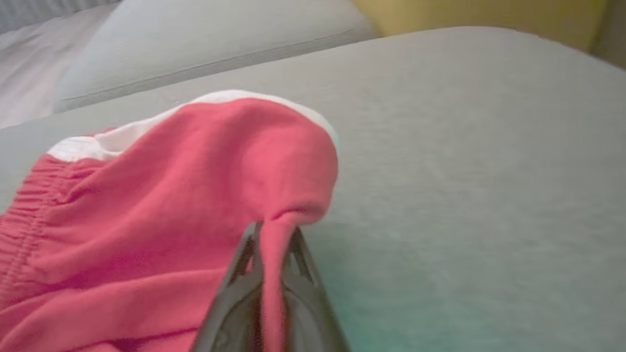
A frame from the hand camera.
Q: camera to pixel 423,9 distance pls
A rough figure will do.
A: approx. 52 cm
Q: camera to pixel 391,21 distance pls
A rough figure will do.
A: approx. 58 cm
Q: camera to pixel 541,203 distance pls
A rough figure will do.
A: approx. 18 cm
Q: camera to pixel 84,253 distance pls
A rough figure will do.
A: approx. 9 cm
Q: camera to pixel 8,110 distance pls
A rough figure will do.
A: approx. 140 cm
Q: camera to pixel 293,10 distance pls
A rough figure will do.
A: approx. 60 cm
